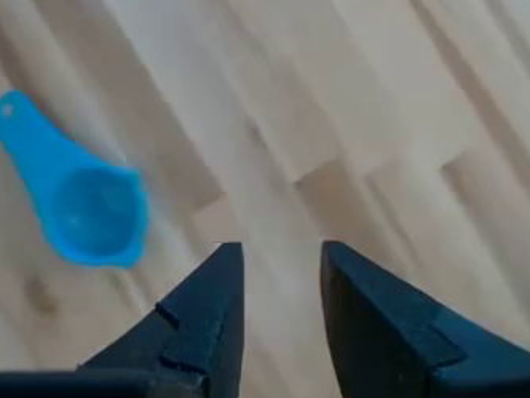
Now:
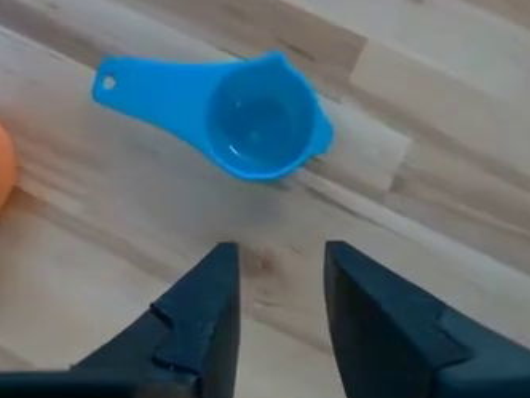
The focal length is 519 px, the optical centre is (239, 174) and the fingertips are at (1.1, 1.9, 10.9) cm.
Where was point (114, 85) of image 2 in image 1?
[9, 115]
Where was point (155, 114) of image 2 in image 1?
[22, 162]
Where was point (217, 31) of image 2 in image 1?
[121, 121]
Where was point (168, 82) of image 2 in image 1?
[45, 144]
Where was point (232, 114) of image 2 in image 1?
[81, 195]
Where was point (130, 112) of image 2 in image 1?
[7, 147]
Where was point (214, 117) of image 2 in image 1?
[64, 192]
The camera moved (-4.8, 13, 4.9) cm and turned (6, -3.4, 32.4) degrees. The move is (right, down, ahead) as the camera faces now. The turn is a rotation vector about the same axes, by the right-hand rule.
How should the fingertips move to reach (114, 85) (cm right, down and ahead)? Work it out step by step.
Same point in image 1: (9, 115)
Lens distortion: small
With the camera's turn undone = (9, 115) rotated by (-6, 3.4, -32.4) degrees = (61, 289)
Disparity in y = 289 - 85 = 204 px
Pixels from centre = 289 - 174 = 115 px
Depth = (focal length * move down - pixels from centre * move ahead) / disparity = (519 * 13 - 115 * 4.9) / 204 = (6747 - 563.5) / 204 = 6183.5 / 204 = 30.3 cm
Right of the camera = (x - centre x) * depth / focal length = (114 - 239) * 30.3 / 519 = -7.3 cm
Down from the camera = (y - centre y) * depth / focal length = (85 - 174) * 30.3 / 519 = -5.2 cm
From the fingertips = (right, down, depth) - fingertips = (-7.3, -5.2, 30.3) - (1.1, 1.9, 10.9) = (-8.4, -7.1, 19.4) cm
Would closing now pinch that exact spot? no
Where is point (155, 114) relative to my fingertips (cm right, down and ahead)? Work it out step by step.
Same point in image 1: (22, 162)
Lens distortion: small
With the camera's turn undone = (22, 162) rotated by (-6, 3.4, -32.4) degrees = (95, 322)
Disparity in y = 322 - 114 = 208 px
Pixels from centre = 322 - 174 = 148 px
Depth = (focal length * move down - pixels from centre * move ahead) / disparity = (519 * 13 - 148 * 4.9) / 208 = (6747 - 725.2) / 208 = 6021.8 / 208 = 29.0 cm
Right of the camera = (x - centre x) * depth / focal length = (155 - 239) * 29.0 / 519 = -4.7 cm
Down from the camera = (y - centre y) * depth / focal length = (114 - 174) * 29.0 / 519 = -3.4 cm
From the fingertips = (right, down, depth) - fingertips = (-4.7, -3.4, 29.0) - (1.1, 1.9, 10.9) = (-5.8, -5.3, 18.1) cm
Would closing now pinch that exact spot? no
